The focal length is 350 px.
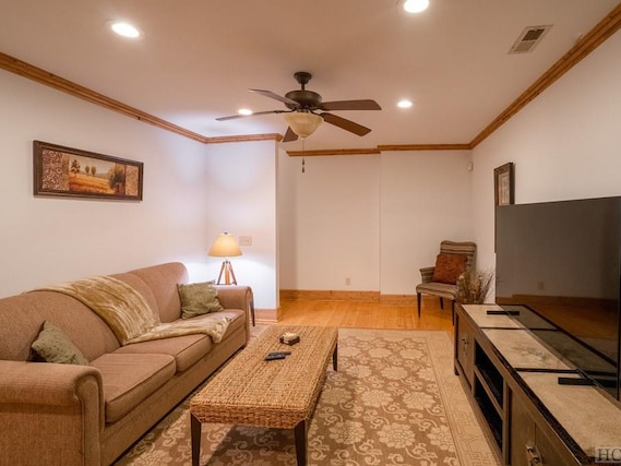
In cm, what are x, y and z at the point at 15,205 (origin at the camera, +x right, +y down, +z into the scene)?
(-212, -20, 258)

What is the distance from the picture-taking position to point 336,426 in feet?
7.74

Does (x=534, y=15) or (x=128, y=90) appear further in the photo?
(x=128, y=90)

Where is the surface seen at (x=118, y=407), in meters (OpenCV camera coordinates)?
(-1.04, 0.95, 1.93)

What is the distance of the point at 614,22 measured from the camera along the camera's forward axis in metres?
1.86

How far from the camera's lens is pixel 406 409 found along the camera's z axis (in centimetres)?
254

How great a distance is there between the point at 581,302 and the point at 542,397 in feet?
1.68

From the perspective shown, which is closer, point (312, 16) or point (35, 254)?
point (312, 16)

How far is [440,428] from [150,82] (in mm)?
3375

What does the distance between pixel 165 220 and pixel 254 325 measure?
170 cm

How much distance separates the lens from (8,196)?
2.54 metres

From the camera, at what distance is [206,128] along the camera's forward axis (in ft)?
14.3

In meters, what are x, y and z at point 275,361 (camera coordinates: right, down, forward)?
(-0.23, 0.86, 2.36)

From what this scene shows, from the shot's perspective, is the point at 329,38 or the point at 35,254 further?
the point at 35,254

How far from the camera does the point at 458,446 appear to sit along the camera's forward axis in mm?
2126

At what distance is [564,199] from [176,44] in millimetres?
2864

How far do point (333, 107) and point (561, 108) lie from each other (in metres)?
1.65

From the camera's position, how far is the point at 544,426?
135 cm

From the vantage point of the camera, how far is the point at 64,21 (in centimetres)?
203

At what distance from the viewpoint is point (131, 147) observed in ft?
12.0

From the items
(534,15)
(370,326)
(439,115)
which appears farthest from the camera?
(370,326)

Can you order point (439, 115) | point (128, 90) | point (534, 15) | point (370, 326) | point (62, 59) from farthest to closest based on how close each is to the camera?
1. point (370, 326)
2. point (439, 115)
3. point (128, 90)
4. point (62, 59)
5. point (534, 15)

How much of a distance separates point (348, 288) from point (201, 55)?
432 cm
